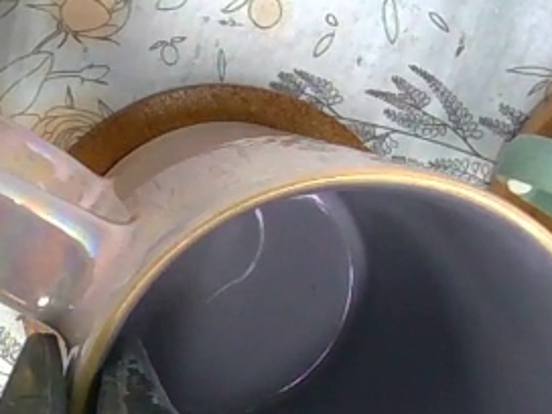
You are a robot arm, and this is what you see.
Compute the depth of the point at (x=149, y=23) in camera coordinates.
9.4 inches

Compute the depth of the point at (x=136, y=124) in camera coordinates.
9.4 inches

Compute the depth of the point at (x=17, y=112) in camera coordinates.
9.2 inches

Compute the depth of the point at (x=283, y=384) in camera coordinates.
8.1 inches

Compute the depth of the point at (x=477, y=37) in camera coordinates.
10.3 inches

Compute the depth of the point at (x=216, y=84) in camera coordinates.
9.7 inches

